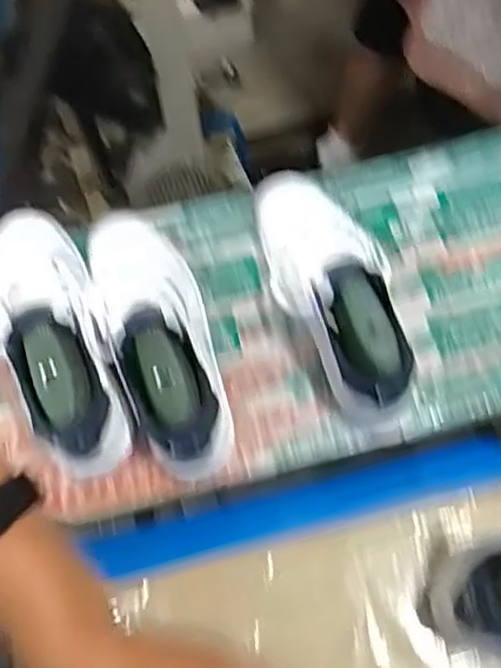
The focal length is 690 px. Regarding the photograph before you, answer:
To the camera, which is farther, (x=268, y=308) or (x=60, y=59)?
(x=60, y=59)

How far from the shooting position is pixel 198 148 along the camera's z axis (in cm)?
115.2

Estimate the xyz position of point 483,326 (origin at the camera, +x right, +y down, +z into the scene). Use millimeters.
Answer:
(247, -8, 711)

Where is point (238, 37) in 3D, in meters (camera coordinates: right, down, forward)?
(-0.017, -0.436, 1.014)

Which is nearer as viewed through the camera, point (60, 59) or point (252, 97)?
point (60, 59)

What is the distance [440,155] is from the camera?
2.576 feet

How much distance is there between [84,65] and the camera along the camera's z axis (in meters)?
0.896

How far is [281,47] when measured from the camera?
139.9 cm

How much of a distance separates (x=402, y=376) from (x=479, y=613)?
207 mm

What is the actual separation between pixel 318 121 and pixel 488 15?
647 mm

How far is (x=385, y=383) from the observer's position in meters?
0.604

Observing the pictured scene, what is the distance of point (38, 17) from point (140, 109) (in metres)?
0.175

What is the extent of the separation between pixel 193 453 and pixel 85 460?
9.9 centimetres

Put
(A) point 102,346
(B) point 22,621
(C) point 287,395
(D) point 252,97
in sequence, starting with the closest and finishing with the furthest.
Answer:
(B) point 22,621 < (A) point 102,346 < (C) point 287,395 < (D) point 252,97

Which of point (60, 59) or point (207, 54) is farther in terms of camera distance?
point (207, 54)

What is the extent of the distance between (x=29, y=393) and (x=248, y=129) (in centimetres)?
110.1

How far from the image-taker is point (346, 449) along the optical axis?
669 mm

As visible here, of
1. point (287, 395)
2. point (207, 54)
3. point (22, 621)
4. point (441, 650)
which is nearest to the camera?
point (22, 621)

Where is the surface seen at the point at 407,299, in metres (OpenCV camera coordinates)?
(0.171, -0.038, 0.736)

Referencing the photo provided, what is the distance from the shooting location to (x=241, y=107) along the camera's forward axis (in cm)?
152.0

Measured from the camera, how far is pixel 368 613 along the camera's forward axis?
21.08 inches

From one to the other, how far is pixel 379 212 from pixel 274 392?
0.798ft

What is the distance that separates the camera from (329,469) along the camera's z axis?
0.678 metres
